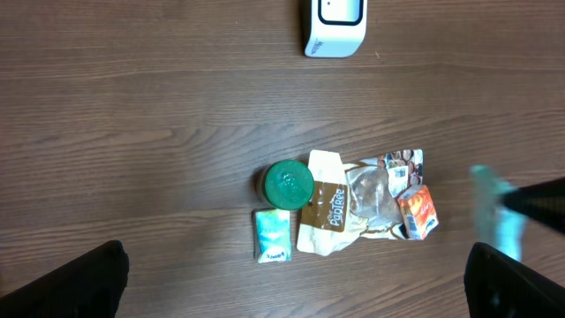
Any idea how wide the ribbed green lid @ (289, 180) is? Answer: 6.5 cm
